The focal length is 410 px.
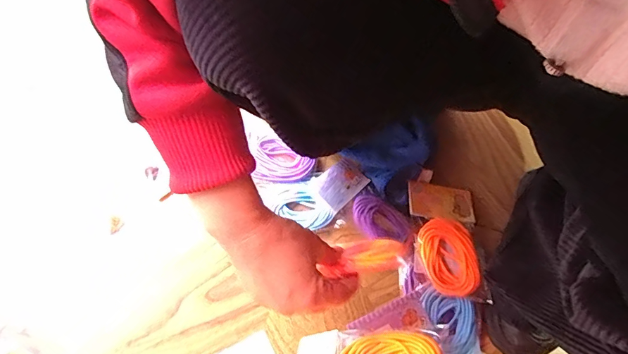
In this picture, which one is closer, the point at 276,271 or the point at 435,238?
the point at 276,271

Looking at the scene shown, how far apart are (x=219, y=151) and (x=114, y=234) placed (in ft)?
0.97

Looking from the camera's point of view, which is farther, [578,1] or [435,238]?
[435,238]

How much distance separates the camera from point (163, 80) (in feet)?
0.90

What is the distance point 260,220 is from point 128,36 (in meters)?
0.15

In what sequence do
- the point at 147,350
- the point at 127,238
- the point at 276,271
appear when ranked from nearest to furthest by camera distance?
the point at 276,271
the point at 147,350
the point at 127,238

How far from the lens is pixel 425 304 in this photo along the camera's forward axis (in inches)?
19.07

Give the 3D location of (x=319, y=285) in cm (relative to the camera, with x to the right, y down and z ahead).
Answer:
(0.5, 8.8, 33.5)

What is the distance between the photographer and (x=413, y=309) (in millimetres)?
472

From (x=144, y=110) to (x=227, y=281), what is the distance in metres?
0.28

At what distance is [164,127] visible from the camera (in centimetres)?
28.8

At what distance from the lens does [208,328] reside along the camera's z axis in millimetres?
486

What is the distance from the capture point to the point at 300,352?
0.44 metres

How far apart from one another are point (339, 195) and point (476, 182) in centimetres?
20.7

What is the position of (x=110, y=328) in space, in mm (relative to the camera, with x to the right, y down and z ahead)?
(-236, 176, 479)

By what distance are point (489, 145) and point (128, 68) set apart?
19.86 inches

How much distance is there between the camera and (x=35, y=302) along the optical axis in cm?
48.2

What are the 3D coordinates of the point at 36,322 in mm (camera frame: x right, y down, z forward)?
(-321, 168, 478)

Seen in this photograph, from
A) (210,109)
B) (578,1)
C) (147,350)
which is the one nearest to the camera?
(578,1)

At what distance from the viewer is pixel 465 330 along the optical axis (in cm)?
48.0

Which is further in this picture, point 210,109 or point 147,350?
point 147,350

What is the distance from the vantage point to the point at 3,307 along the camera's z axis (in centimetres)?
47.6

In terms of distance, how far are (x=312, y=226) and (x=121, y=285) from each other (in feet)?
0.79
